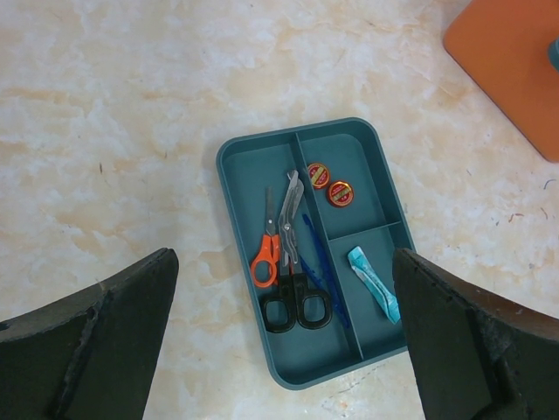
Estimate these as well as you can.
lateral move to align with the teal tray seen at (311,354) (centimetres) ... 2.5 right
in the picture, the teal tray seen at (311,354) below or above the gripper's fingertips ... below
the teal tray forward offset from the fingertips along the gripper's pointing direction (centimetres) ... 3.4
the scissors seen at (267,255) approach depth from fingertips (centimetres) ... 10.4
